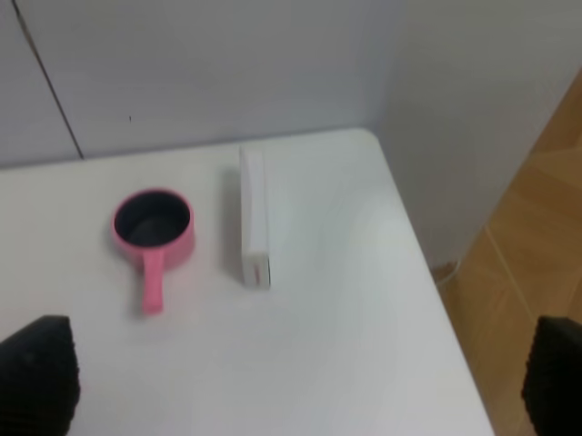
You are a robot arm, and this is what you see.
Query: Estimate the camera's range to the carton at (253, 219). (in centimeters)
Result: ~58.5 cm
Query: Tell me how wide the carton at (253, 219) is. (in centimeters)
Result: ~2.8 cm
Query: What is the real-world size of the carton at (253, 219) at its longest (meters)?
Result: ~0.165 m
